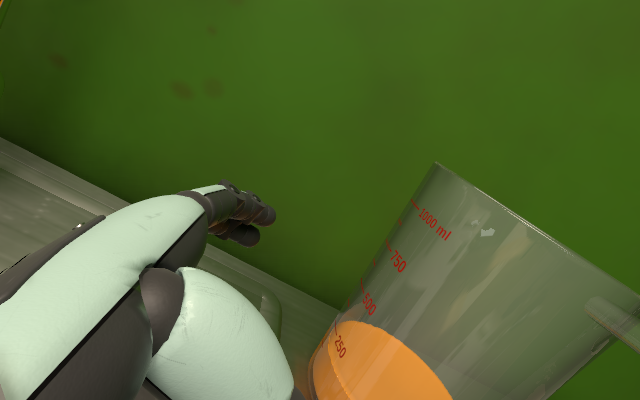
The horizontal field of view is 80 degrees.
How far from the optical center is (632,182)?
0.303 m

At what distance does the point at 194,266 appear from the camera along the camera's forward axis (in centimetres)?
9.7

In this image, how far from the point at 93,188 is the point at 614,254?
1.380ft

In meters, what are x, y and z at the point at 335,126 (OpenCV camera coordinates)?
(0.011, -0.054, 0.278)

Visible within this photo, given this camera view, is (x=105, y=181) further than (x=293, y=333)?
Yes

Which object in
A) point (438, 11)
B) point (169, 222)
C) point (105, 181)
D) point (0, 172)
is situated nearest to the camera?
point (169, 222)

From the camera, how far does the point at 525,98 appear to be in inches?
10.91

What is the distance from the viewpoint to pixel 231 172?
0.936 feet

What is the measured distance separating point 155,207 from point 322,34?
7.99 inches

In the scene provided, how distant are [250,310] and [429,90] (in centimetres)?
23.6

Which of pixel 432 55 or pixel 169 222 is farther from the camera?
pixel 432 55

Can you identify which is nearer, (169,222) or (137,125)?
(169,222)

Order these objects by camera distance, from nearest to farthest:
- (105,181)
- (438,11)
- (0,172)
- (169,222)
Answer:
(169,222) < (0,172) < (438,11) < (105,181)

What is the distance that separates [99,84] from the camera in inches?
10.28

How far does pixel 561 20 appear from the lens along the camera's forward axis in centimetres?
26.1

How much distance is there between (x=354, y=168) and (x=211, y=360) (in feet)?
0.750

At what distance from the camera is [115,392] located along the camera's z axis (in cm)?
5.7

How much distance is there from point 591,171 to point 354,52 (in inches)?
8.24

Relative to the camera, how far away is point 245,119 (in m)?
0.273

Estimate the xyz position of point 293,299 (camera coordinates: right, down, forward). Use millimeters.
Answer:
(-20, 77, 292)

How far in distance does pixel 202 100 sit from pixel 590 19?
10.85 inches

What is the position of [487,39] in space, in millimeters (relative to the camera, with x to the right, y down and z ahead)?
(116, -112, 263)

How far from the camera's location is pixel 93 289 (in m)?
0.062
